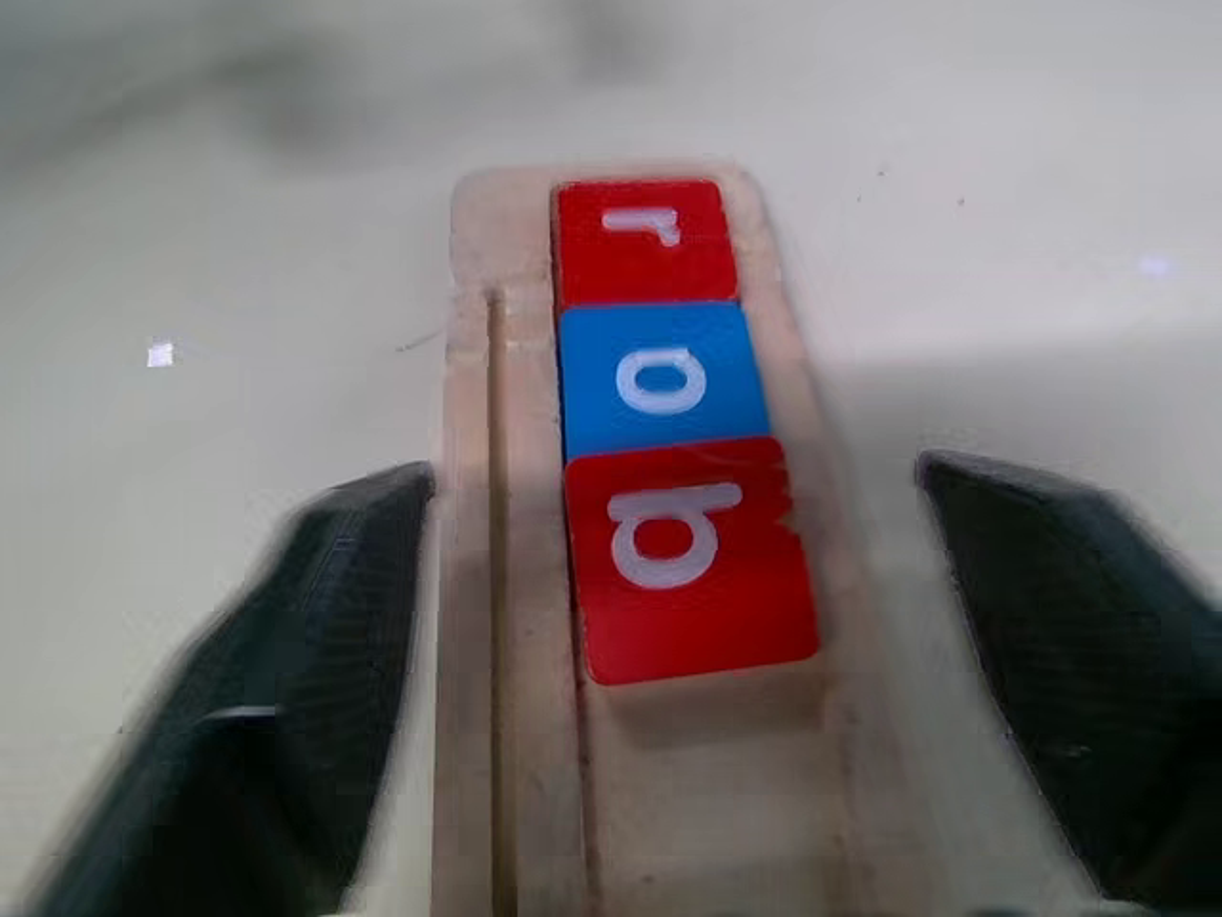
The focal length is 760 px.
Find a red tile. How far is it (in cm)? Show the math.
Location: (707, 591)
Edges: (576, 574), (799, 544)
Size in pixels = sqrt((799 - 576)^2 + (574 - 544)^2) = 225 px
True size: about 3.1 cm
Distance = focal length * true size / size in pixels = 760 * 3.1 / 225 = 10.5 cm
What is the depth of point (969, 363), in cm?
13.4
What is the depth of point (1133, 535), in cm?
6.9
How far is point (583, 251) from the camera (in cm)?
13.9
